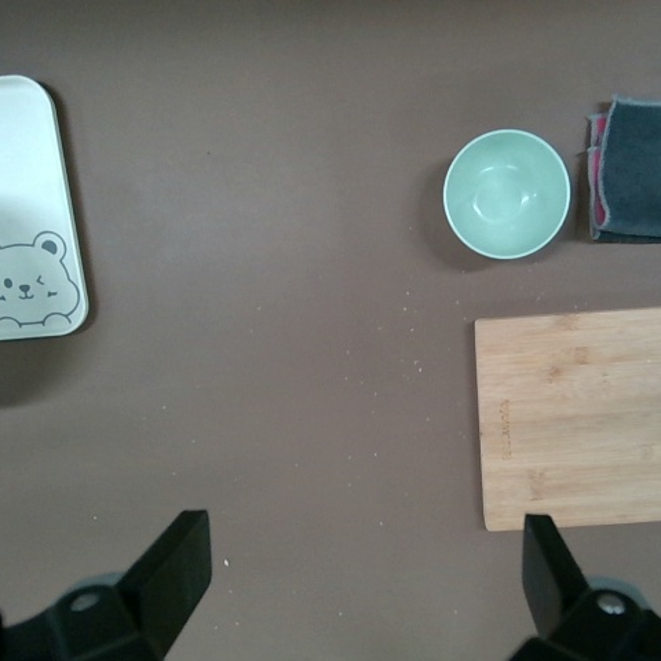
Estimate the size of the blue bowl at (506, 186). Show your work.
True size: about 12.0 cm
Edge pixels: (506, 130), (506, 258)
Size in pixels = 258 - 130 = 128 px
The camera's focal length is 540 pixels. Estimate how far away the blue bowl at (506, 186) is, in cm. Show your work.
Depth = focal length * true size / size in pixels = 540 * 12.0 / 128 = 50.6 cm
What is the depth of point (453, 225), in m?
0.514
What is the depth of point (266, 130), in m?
0.550
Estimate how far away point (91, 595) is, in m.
0.108
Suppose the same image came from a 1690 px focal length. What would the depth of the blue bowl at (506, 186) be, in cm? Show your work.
Depth = focal length * true size / size in pixels = 1690 * 12.0 / 128 = 158.4 cm
